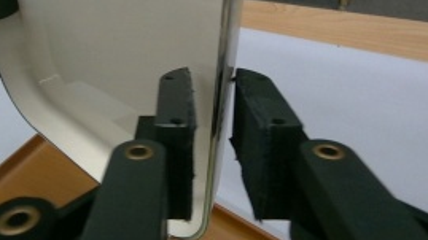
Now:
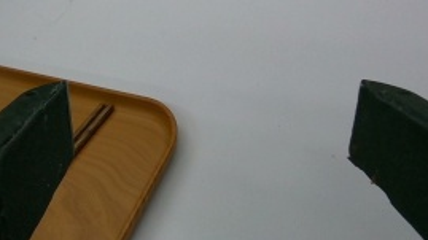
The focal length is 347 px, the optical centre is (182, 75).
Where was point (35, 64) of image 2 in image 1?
[231, 190]
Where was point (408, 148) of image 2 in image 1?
on the gripper
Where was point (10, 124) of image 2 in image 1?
on the gripper
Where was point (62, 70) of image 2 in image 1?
hidden
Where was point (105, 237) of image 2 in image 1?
out of view
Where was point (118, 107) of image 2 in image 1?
out of view
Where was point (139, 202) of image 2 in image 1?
out of view
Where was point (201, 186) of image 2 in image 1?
out of view
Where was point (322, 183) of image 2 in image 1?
out of view
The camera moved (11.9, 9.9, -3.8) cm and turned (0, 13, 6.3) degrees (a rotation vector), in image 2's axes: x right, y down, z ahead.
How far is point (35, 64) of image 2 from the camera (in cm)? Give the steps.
Match in image 1: (231, 190)
Lens distortion: small
With the camera's turn undone = (231, 190) rotated by (0, -13, -6.3) degrees = (164, 187)
Disparity in x = 164 - 35 = 129 px
Pixels from centre = 164 - 182 = -18 px
Depth = (focal length · move right - pixels from centre · move ahead) / disparity = (347 · 11.9 - (-18) · (-3.8)) / 129 = (4129.3 - 68.4) / 129 = 4060.9 / 129 = 31.5 cm
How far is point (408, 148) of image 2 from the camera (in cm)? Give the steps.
Match in image 1: it moves with the camera, so can't triangulate
Depth by eye ≈ 7.7 cm
